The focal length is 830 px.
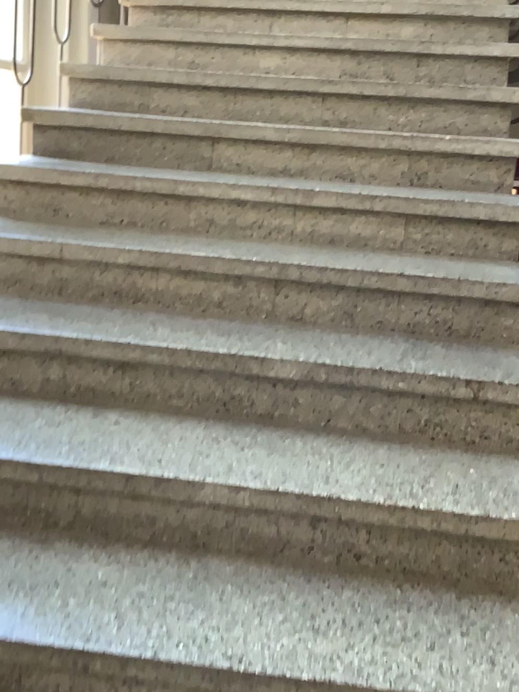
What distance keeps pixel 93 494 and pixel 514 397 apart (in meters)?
0.88

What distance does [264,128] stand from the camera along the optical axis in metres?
2.66

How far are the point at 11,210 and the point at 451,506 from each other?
5.07ft

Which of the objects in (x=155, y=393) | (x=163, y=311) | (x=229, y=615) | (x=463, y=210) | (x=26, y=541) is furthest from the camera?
(x=463, y=210)

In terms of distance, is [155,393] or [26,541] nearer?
[26,541]

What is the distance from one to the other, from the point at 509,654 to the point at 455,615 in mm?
114

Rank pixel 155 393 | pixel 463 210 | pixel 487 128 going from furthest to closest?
pixel 487 128
pixel 463 210
pixel 155 393

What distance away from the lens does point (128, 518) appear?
5.36 ft

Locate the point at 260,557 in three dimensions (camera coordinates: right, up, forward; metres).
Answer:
(0.00, -0.40, 1.61)

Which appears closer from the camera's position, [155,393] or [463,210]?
[155,393]

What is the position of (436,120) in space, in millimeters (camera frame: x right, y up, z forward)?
(569, 725, 2661)

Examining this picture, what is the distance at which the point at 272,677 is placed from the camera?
135 cm

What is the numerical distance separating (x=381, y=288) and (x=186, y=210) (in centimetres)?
64

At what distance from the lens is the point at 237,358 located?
1.85 metres

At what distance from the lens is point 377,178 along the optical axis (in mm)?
2488

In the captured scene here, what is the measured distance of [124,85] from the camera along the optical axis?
9.88 ft

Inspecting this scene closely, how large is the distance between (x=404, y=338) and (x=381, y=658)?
0.85m

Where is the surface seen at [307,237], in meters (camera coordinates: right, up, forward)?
(0.13, 0.30, 2.32)

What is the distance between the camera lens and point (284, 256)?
2.11 m

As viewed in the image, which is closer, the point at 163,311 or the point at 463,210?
the point at 163,311

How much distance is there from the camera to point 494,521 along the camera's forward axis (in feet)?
5.07

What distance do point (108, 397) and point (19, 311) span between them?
0.38 metres

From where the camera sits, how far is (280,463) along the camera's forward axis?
1.65 meters
